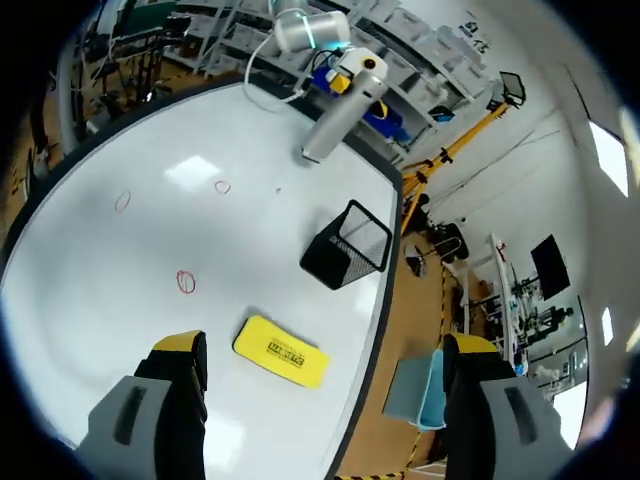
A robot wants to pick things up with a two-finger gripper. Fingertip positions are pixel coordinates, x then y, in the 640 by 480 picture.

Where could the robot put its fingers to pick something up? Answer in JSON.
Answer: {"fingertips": [[266, 380], [291, 330]]}

